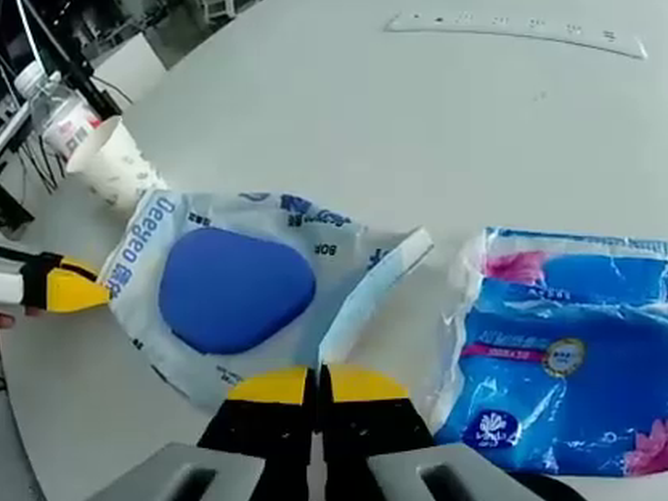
Prompt: So which is further, point x=431, y=0 or point x=77, y=12?
Response: point x=77, y=12

Prompt: So which is further, point x=339, y=69 or point x=394, y=150?
Response: point x=339, y=69

Prompt: So which is further, point x=244, y=71 or point x=162, y=84?
Response: point x=162, y=84

Prompt: Point x=240, y=16 is how far from the camera? No need to be exact. Write numbers in words.
Response: twenty-four inches

Prompt: Estimate the true distance between point x=339, y=69 and point x=244, y=71. No need to be exact. Write numbers in words.
Response: six inches

